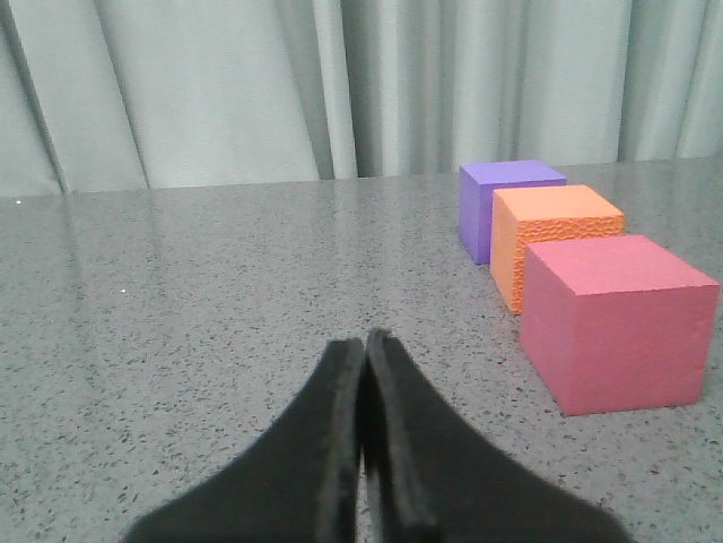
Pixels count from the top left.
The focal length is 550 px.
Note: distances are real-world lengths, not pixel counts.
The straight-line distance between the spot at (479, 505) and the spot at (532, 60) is 25.8 inches.
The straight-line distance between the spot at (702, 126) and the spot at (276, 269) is 21.3 inches.
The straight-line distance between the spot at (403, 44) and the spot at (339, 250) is 11.4 inches.
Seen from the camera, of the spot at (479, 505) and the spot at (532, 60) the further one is the spot at (532, 60).
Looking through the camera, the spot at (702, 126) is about 25.5 inches away.
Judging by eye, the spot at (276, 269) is 16.0 inches from the camera.
